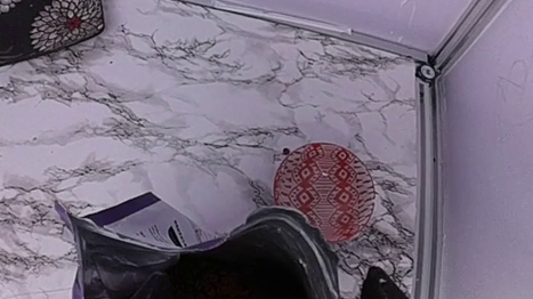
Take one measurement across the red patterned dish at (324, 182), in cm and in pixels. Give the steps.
Real span ~ 11.8 cm
Edge pixels: (287, 158), (370, 218)
Span in pixels = sqrt((370 - 287)**2 + (218 - 158)**2) = 102 px
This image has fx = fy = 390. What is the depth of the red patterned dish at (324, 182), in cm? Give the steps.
Distance = focal length * real span / span in pixels = 390 * 11.8 / 102 = 45.1 cm
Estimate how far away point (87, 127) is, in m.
0.479
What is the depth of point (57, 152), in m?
0.454
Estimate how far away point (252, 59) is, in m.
0.569
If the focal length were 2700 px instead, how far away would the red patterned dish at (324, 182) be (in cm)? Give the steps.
Distance = focal length * real span / span in pixels = 2700 * 11.8 / 102 = 312.4 cm
